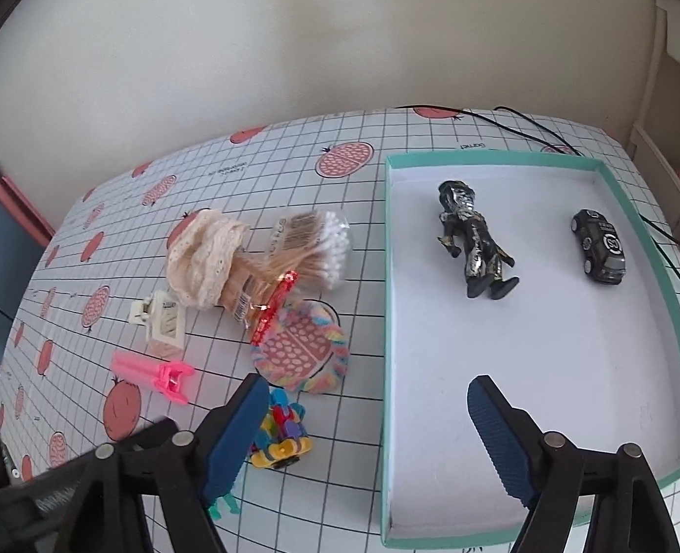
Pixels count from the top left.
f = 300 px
camera depth of the surface at <159, 220> ... 36.2 centimeters
real distance the black toy car seen at <599, 248> to the surface at <611, 205> ... 9.1 centimeters
the surface at <216, 476> depth (from camera) ... 6.2 centimeters
